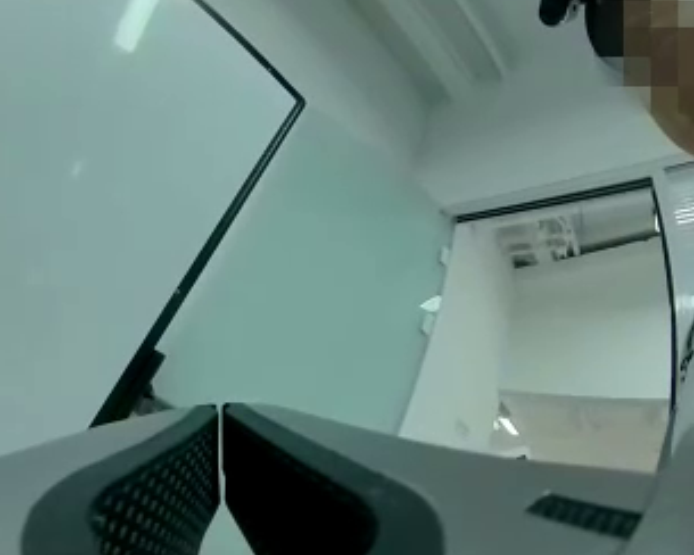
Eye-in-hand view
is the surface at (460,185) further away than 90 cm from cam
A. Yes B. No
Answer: A
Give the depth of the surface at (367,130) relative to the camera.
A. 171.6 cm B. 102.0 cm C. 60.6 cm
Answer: A
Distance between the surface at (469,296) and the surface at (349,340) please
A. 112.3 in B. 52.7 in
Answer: B
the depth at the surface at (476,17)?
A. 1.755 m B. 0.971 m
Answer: A
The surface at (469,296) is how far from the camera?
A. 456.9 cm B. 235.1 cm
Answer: B
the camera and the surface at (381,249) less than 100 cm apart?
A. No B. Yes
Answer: A
